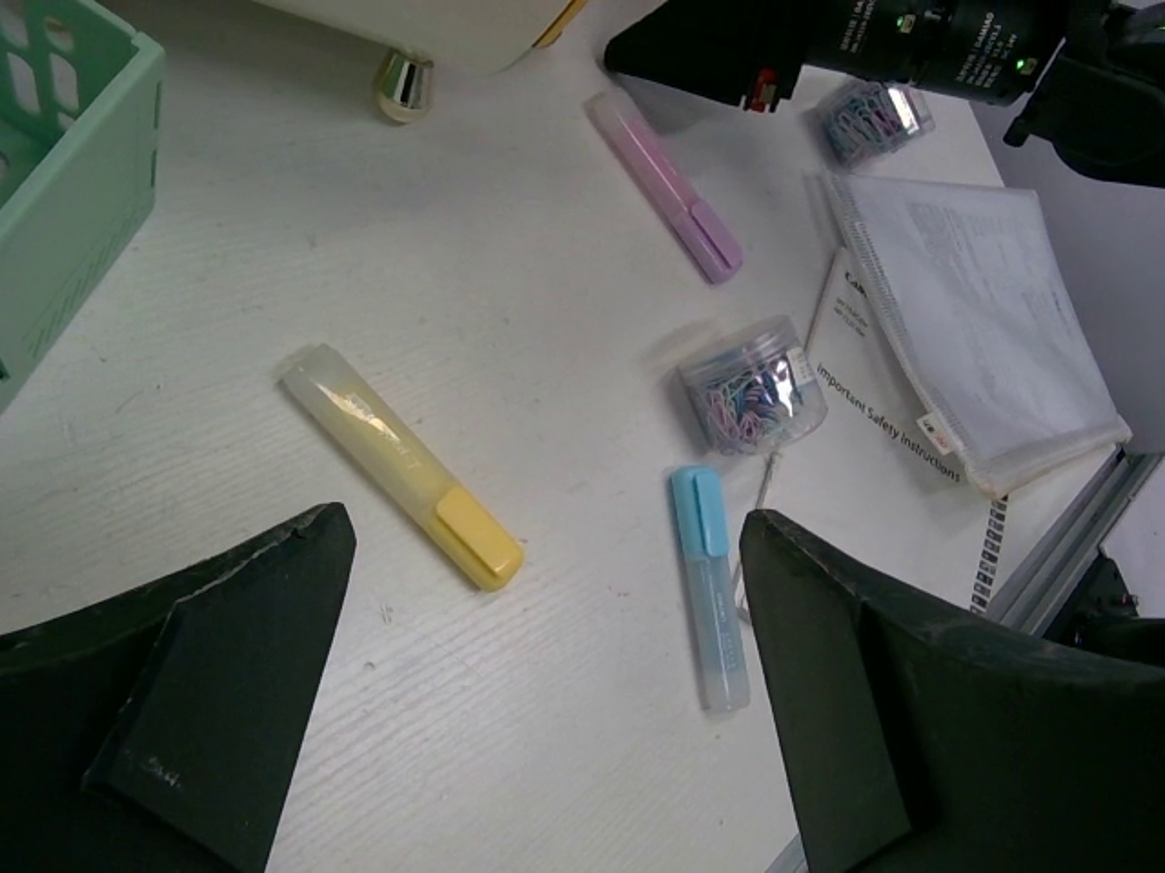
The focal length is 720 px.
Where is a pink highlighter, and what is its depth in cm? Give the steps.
Location: (625, 128)
Endpoints: (601, 95), (733, 275)
Apparent span = sqrt((733 - 601)^2 + (275 - 95)^2) = 223 px
Real span: about 12.0 cm
Depth = focal length * real span / apparent span = 720 * 12.0 / 223 = 38.7 cm
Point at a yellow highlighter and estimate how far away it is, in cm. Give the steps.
Location: (321, 381)
Endpoints: (300, 358), (510, 576)
Apparent span = sqrt((510 - 300)^2 + (576 - 358)^2) = 303 px
Real span: about 11.6 cm
Depth = focal length * real span / apparent span = 720 * 11.6 / 303 = 27.6 cm
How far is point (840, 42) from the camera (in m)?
0.330
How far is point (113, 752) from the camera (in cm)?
7.4
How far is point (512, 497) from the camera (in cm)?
31.0
